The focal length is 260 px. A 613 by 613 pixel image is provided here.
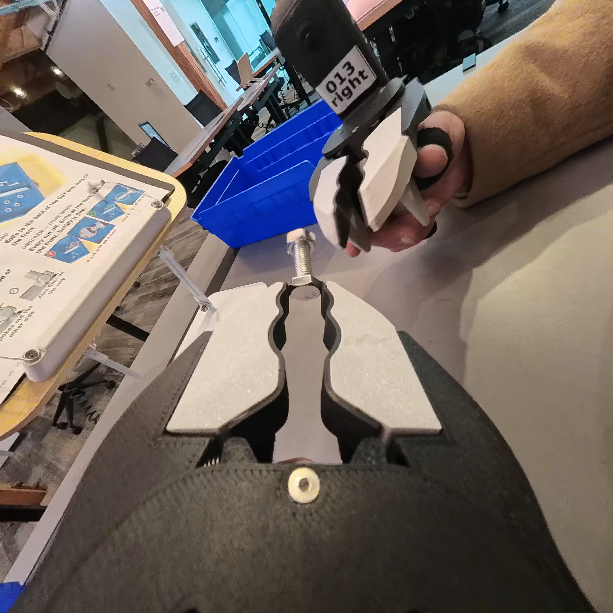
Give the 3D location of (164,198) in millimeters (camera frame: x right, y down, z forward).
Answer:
(-181, -138, 328)

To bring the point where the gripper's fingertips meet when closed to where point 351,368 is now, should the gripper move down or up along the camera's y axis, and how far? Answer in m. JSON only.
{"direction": "down", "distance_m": 0.029}

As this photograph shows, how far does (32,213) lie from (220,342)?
0.346m

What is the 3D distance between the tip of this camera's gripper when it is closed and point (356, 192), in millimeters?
90

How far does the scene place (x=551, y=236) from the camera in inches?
8.52

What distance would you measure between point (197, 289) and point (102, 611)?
39.5cm

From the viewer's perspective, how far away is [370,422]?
0.064 metres

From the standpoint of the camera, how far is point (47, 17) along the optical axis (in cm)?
439.0

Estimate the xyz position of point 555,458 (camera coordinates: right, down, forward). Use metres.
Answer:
(0.143, 0.087, 0.148)

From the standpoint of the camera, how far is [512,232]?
23.7cm

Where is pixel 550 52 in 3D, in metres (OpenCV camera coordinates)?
(0.197, -0.205, 0.208)

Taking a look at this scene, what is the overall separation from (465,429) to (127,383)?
572mm

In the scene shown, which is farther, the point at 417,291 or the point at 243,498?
the point at 417,291

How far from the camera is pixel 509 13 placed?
2111 millimetres

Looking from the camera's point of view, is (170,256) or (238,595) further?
(170,256)

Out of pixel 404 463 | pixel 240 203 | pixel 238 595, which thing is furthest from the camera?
pixel 240 203

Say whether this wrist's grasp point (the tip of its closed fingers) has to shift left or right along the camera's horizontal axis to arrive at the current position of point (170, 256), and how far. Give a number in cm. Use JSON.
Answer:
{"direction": "left", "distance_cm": 18.0}

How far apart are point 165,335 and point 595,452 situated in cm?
57.1

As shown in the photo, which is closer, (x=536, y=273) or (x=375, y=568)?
(x=375, y=568)

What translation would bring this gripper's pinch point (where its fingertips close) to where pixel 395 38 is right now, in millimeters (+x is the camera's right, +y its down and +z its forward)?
(562, -1687, 1488)

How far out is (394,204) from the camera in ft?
0.450

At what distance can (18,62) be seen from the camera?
16.283ft

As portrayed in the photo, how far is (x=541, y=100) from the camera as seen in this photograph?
21.5 centimetres

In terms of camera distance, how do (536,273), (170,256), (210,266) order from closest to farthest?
1. (536,273)
2. (170,256)
3. (210,266)

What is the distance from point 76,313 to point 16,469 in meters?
3.616

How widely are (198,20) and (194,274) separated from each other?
23.068ft

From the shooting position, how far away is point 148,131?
2.777 m
